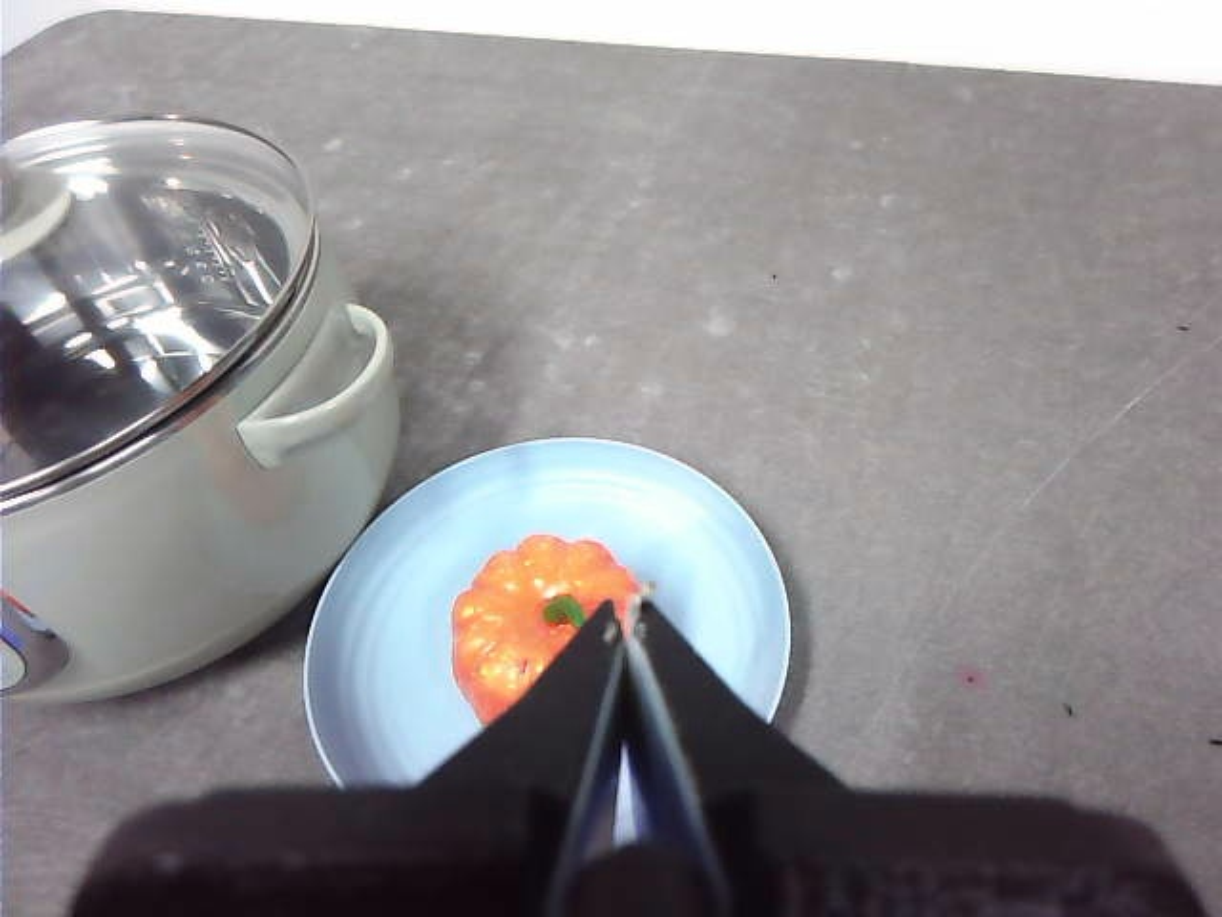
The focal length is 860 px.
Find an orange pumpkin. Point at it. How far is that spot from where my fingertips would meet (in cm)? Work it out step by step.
Where the fingertips would meet: pixel (625, 621), depth ≈ 13.4 cm
Orange pumpkin: pixel (506, 640), depth ≈ 31.8 cm
Forward = object depth - fingertip depth = 31.8 - 13.4 = 18.4 cm
Right of the fingertips ≈ -4.4 cm
Down from the fingertips ≈ 4.3 cm
Straight-line distance = √(forward² + right² + down²) = √(18.4² + (-4.4)² + 4.3²) = 19.4 cm
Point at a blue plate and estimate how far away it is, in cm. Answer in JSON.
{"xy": [388, 711], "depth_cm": 36.1}
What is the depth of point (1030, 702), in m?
0.347
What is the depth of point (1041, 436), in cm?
43.5
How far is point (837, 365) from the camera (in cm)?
47.9
